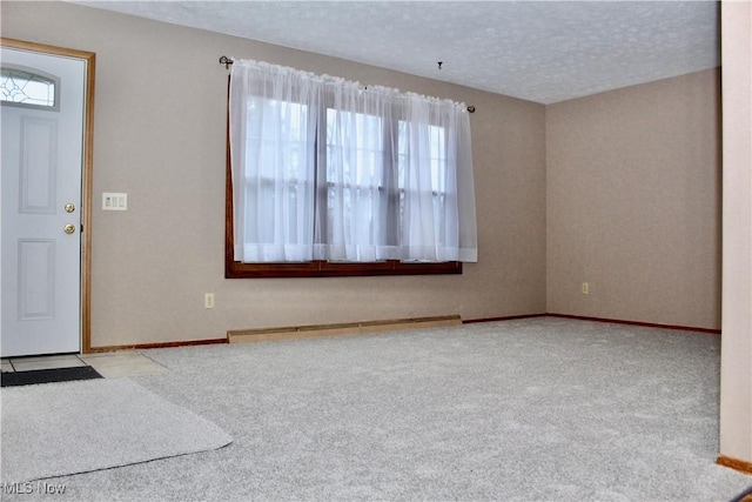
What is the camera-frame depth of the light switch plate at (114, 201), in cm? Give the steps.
Opposite edges: (101, 201), (127, 201)
Real span across the line of sight ≈ 17.8 cm
Apparent span = 127 - 101 = 26 px
Focal length ≈ 560 px
Depth = focal length * real span / apparent span = 560 * 17.8 / 26 = 383.4 cm
